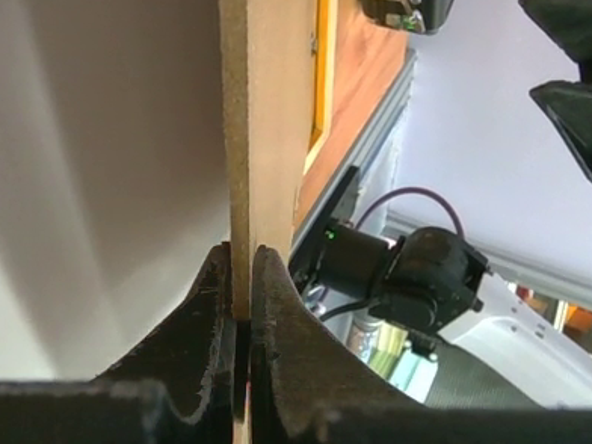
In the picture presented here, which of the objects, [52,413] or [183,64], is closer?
[52,413]

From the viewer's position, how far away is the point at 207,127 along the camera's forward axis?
1.126 feet

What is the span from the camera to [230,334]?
0.096 metres

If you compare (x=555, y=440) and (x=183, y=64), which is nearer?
(x=555, y=440)

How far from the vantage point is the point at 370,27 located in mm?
574

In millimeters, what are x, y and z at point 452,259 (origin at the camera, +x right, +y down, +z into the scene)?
(137, 32, 595)

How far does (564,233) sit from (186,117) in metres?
0.720

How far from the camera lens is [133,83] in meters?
0.262

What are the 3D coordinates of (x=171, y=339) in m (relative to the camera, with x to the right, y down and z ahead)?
(-0.017, 0.016, 0.090)

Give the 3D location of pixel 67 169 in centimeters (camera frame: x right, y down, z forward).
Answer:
(-8.7, -2.0, 24.1)

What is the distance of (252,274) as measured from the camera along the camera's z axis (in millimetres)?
118

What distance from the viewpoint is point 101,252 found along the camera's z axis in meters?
0.286

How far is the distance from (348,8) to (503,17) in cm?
31.5

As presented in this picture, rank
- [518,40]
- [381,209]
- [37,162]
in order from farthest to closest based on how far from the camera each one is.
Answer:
[381,209] > [518,40] > [37,162]

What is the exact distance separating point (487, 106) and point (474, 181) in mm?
124

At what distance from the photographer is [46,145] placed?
0.225 meters

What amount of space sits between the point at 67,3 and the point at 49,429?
0.206 metres

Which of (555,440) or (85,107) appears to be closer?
(555,440)

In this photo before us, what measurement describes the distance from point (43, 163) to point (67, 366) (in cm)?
10.8

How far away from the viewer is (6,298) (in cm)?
23.5

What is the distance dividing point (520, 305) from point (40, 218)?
47.7cm

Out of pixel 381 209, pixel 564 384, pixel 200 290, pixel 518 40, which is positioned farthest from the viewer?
pixel 381 209

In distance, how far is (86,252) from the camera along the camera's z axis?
27.5cm
